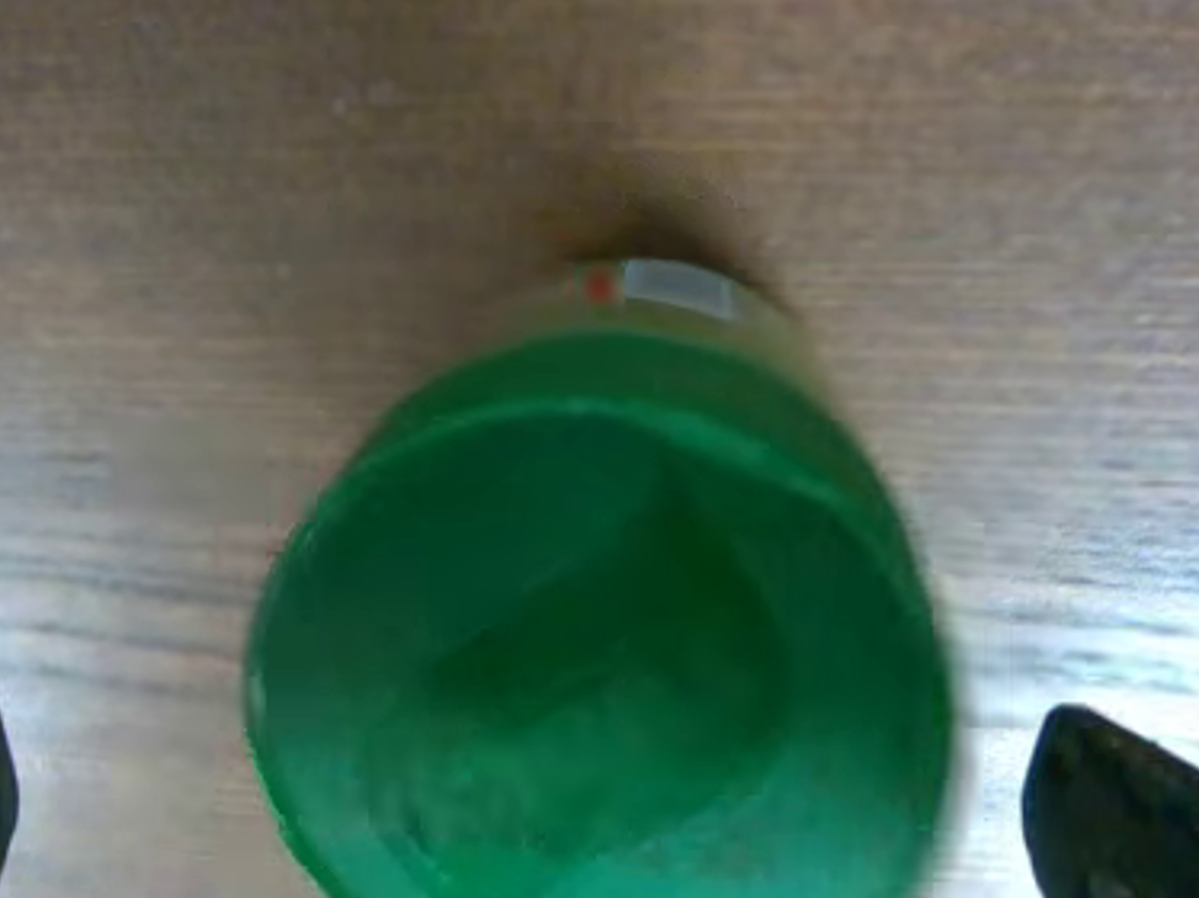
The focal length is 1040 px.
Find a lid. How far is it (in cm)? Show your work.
Pixel: (588, 652)
Endpoints: (258, 610), (931, 610)
Apparent size = 931 - 258 = 673 px
Actual size ~ 6.1 cm
Distance from the camera = focal length * actual size / apparent size = 1040 * 6.1 / 673 = 9.4 cm
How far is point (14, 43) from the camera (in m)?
0.17
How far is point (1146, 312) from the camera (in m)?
0.16
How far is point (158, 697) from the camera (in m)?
0.20
